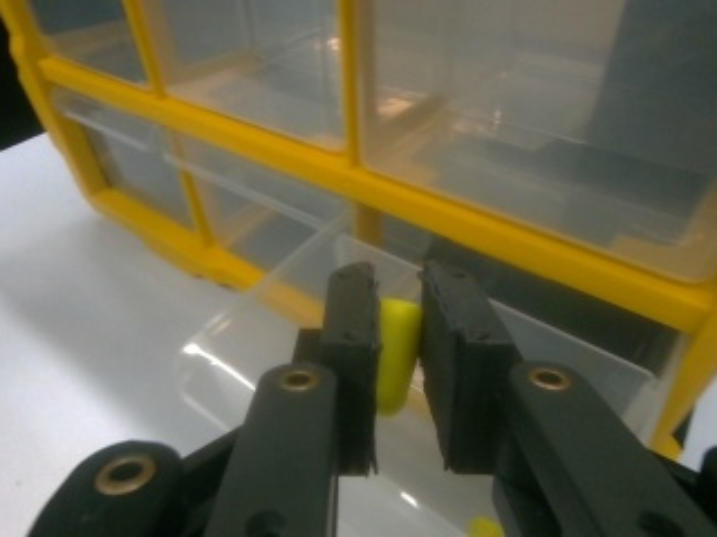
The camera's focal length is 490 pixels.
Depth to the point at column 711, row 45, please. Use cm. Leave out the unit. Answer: 10.1
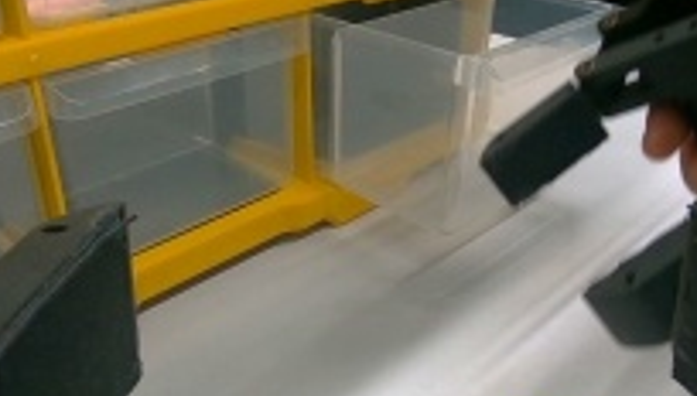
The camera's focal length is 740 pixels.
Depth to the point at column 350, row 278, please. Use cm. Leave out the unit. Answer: 32.9
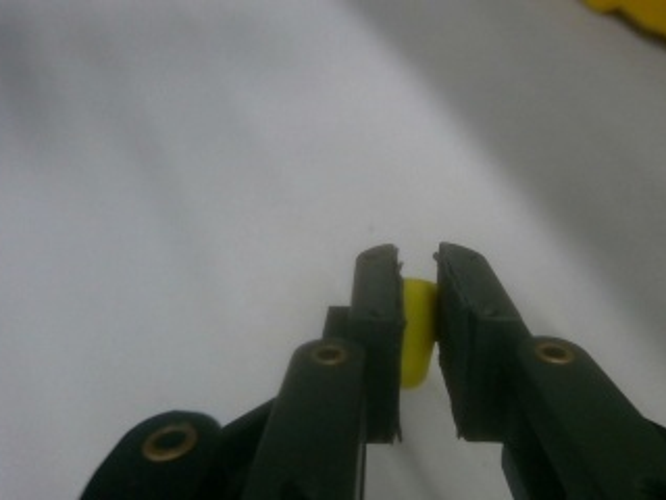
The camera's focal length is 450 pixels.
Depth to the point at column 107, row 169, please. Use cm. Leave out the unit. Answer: 17.1
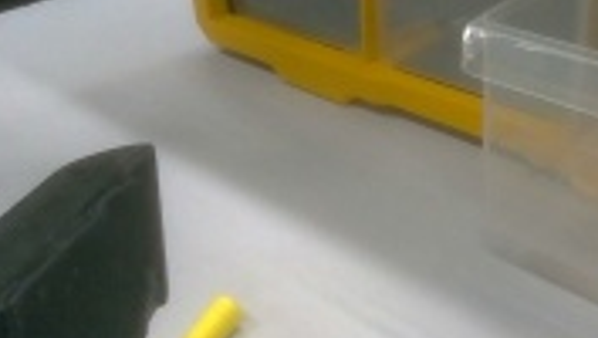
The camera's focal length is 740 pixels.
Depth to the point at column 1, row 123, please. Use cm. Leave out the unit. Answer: 41.4
